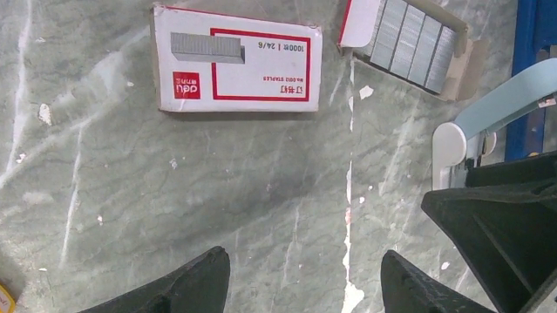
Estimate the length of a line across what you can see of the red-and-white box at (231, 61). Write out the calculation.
Real size ~ 6.9 cm
Edge pixels: (153, 57), (320, 66)
Size in pixels = sqrt((320 - 153)**2 + (66 - 57)**2) = 167 px
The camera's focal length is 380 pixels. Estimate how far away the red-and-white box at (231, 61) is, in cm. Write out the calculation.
Distance from the camera = focal length * real size / size in pixels = 380 * 6.9 / 167 = 15.7 cm
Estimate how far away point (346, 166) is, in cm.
21.0
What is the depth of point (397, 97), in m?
0.21
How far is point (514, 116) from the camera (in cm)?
19.0
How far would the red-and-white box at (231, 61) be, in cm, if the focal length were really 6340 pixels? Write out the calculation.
Distance from the camera = focal length * real size / size in pixels = 6340 * 6.9 / 167 = 262.0 cm
